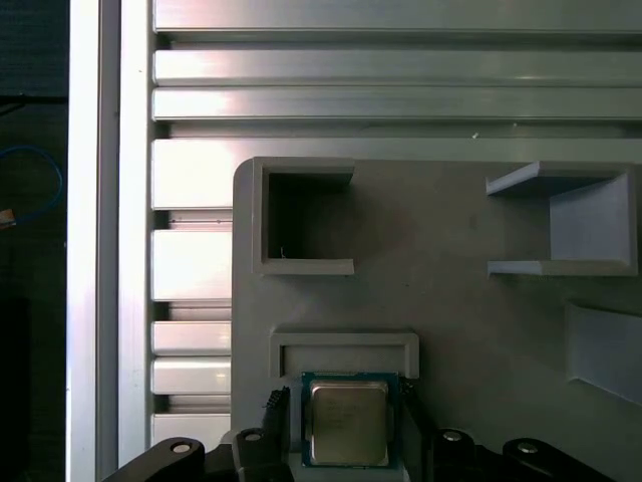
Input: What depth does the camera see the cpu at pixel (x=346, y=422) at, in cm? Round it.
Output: 15
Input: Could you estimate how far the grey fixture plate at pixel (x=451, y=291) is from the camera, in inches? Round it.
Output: 7
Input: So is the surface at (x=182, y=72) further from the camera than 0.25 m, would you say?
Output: no
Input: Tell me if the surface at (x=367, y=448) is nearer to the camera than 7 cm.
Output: no
